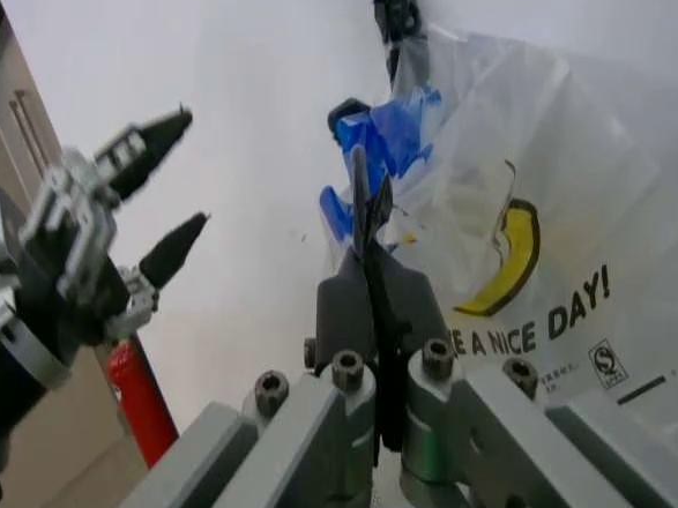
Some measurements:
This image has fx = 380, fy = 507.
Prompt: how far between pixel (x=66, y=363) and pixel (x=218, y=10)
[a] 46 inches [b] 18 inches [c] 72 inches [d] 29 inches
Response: b

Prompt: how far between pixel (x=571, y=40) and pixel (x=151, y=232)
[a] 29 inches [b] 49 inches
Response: a

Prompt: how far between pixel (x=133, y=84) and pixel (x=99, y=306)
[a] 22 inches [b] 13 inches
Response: a

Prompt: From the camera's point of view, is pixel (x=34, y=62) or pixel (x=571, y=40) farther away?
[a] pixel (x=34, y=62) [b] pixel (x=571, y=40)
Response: a

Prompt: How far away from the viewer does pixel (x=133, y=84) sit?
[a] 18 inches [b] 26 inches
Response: b

